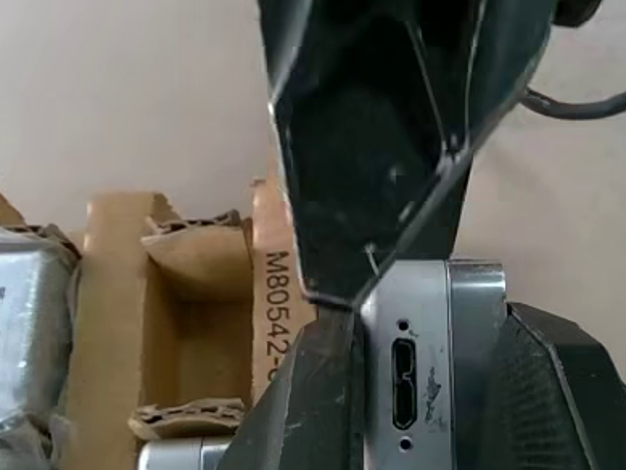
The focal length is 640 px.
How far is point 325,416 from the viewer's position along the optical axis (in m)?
0.066

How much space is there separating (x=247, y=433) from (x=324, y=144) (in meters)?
0.033

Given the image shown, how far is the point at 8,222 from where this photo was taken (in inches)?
7.37

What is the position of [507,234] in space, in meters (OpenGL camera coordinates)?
(0.065, 0.000, -0.208)

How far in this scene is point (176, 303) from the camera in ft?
0.620

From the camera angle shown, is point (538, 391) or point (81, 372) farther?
point (81, 372)

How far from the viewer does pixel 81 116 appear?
23.6 cm

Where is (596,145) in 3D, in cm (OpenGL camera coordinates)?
(10.2, 3.2, -22.3)

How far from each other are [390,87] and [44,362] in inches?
4.86

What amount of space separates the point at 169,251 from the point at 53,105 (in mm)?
102

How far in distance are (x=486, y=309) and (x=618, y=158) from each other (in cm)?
15.4

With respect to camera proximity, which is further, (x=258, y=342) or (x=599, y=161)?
(x=599, y=161)

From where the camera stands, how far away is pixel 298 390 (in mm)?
73

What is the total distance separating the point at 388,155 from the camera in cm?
5.6

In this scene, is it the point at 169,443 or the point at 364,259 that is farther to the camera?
the point at 169,443

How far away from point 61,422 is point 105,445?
0.036ft

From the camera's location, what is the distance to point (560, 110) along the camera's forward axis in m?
0.228

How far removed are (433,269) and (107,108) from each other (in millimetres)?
174

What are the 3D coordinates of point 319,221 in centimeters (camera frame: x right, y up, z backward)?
(0.1, 0.1, -5.6)

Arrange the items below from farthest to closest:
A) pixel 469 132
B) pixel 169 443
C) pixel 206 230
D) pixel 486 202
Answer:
1. pixel 486 202
2. pixel 206 230
3. pixel 169 443
4. pixel 469 132

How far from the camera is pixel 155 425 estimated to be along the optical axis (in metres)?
0.139

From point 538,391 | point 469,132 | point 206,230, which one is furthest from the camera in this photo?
point 206,230

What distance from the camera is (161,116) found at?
235mm
